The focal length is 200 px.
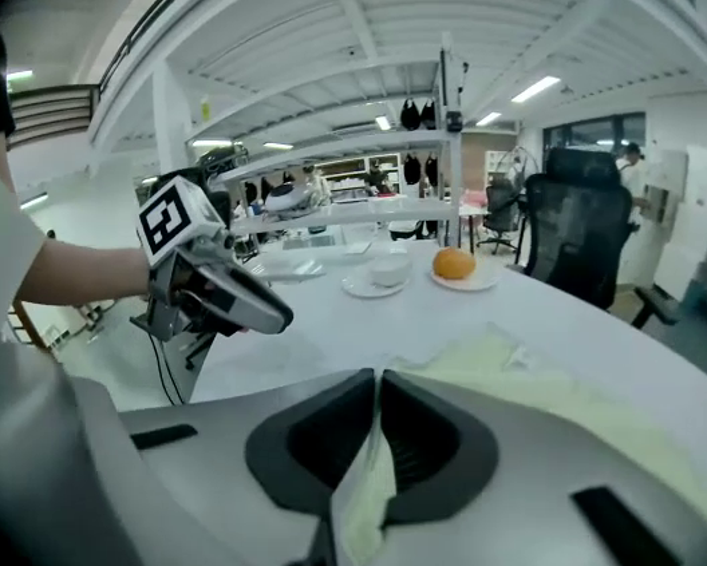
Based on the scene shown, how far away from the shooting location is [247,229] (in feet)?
4.78

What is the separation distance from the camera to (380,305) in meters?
0.37

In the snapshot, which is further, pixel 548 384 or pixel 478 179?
pixel 478 179

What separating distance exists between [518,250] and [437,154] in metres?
1.02

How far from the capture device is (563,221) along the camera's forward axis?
58.0cm

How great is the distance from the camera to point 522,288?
0.33 meters

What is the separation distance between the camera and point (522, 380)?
0.589 feet

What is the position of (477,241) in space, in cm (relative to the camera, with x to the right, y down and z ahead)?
(211.8, -71.1, 304.6)

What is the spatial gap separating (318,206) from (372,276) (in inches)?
52.91

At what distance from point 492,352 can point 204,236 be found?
376 millimetres

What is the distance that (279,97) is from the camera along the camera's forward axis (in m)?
1.01

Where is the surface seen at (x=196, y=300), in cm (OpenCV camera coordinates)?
(-16.5, 1.9, 18.8)

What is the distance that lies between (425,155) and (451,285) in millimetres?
1492

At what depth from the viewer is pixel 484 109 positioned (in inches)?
116.90

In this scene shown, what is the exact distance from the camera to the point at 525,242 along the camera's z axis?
8.382ft

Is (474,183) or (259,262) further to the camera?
(474,183)

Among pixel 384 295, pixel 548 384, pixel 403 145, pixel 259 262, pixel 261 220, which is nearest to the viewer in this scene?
pixel 548 384

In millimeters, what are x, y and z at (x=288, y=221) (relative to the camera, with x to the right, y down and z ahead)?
(-444, -412, 1319)

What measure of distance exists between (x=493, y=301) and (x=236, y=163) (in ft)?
5.96

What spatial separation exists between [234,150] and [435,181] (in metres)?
1.60

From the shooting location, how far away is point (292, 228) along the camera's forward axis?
4.379ft

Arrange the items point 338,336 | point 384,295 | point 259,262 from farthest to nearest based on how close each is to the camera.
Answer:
1. point 259,262
2. point 384,295
3. point 338,336
